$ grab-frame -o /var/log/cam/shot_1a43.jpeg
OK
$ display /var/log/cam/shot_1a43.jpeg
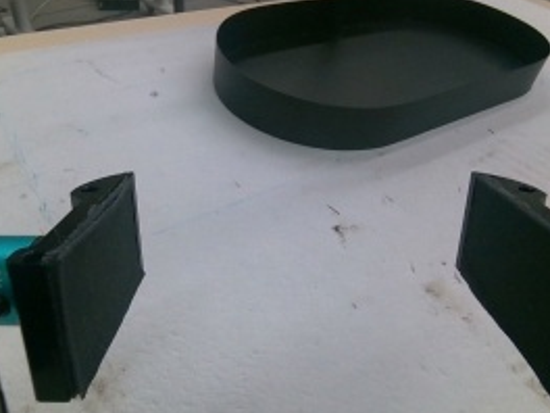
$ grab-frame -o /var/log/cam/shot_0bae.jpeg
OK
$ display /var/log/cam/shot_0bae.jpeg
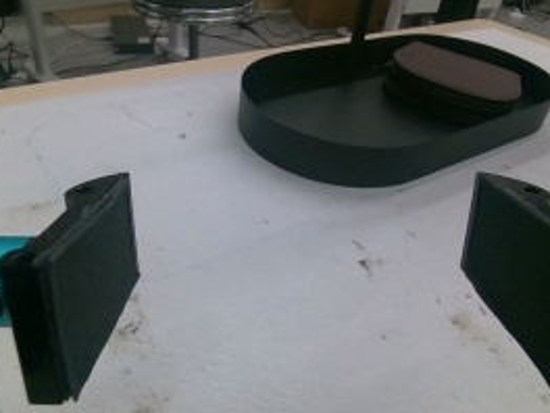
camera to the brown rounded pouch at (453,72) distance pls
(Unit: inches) 15.1 inches
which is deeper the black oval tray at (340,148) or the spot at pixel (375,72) the spot at pixel (375,72)
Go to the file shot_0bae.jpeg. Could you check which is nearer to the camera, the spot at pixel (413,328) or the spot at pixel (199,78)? the spot at pixel (413,328)
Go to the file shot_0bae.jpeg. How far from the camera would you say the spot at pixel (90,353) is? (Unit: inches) 3.1 inches
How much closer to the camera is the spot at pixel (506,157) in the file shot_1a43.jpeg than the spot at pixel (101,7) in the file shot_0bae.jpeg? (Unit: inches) 75.3 inches
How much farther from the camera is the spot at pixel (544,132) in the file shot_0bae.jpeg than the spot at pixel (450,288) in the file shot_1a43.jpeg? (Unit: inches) 6.8 inches
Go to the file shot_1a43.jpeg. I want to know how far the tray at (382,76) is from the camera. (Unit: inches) 13.9 inches
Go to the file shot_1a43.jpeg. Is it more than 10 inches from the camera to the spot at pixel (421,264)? no
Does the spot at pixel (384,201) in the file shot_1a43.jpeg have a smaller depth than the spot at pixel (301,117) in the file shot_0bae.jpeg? yes
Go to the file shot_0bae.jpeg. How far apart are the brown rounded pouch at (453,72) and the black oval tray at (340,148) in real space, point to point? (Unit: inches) 7.0 inches
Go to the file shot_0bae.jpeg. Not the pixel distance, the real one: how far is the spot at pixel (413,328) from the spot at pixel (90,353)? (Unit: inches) 6.3 inches
